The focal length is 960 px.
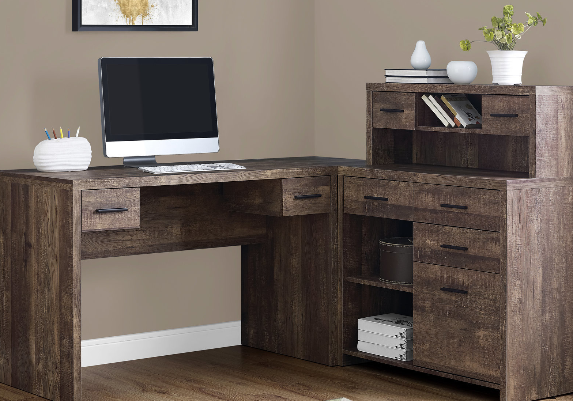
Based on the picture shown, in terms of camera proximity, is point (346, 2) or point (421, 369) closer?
point (421, 369)

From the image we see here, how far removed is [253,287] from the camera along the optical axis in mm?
4632

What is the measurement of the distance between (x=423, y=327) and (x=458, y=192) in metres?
0.57

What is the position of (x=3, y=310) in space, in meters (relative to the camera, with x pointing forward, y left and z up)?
(3.90, 1.14, -0.44)

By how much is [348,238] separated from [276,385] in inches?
28.5

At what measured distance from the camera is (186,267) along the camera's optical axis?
456 centimetres

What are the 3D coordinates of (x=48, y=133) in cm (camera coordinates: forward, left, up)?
(410, 100, 28)

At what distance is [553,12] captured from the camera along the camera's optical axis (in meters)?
3.85

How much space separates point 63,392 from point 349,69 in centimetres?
213

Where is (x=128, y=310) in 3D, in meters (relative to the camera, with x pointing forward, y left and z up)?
(4.38, 0.71, -0.50)

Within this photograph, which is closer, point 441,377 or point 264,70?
point 441,377

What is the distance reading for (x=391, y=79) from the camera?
414cm

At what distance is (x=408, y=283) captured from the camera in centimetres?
398

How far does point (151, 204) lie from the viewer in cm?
416

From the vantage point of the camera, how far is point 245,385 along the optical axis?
391 cm

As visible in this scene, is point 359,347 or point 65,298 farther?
point 359,347

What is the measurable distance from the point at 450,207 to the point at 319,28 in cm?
161

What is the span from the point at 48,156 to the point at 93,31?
2.49 feet

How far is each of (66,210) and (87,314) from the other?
0.89 m

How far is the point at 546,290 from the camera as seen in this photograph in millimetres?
3648

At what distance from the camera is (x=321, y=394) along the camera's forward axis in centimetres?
375
